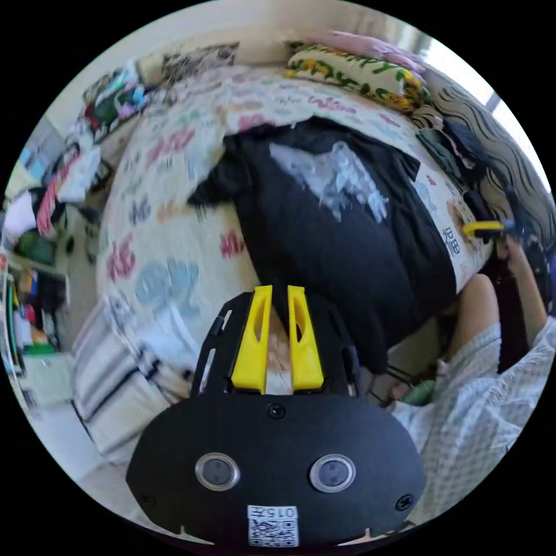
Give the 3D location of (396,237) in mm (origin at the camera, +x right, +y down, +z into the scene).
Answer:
(317, -127, 370)

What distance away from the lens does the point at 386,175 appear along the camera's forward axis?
15.60 inches

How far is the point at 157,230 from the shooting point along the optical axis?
35.1 centimetres

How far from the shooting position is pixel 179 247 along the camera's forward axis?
0.35 m

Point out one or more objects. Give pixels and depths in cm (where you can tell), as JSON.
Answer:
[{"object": "black t-shirt", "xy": [324, 231]}, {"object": "bed", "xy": [173, 231], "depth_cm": 35.1}]

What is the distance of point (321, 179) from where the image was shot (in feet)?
1.26

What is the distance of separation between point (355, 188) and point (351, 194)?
1.31 inches

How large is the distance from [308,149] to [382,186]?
0.836 feet

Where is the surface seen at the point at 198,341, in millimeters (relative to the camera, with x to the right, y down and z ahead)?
(-169, 120, 303)

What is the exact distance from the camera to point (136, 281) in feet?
1.06

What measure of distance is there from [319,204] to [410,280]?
1.009 ft

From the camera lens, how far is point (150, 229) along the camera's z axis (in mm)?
352

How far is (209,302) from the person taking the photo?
1.064ft

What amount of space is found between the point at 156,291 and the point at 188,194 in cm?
27.2

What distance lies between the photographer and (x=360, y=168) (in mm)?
395
